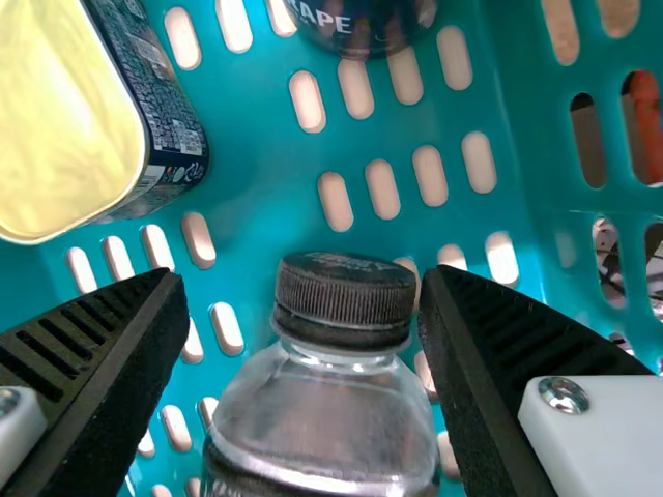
farther from lens, the surface at (380,279) or the surface at (442,65): surface at (442,65)
the surface at (406,378) distance from lens (millimetres): 120
distance the surface at (380,279) to the surface at (442,65) (millimetres): 83
point-to-point distance the surface at (50,82)–the surface at (222,36) (millimetres): 64
